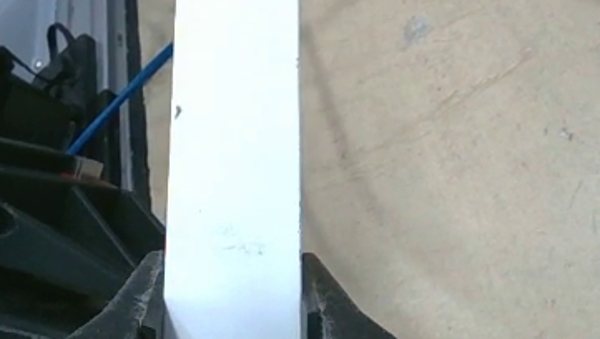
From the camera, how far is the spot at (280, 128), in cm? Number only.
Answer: 12.3
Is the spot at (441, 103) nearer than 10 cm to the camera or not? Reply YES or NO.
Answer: NO
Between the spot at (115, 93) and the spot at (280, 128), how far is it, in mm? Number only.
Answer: 401
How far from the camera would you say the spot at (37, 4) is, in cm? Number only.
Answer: 66.0
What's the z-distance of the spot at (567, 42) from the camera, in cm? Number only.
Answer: 29.2
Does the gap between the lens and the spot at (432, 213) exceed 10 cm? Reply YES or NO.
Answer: YES
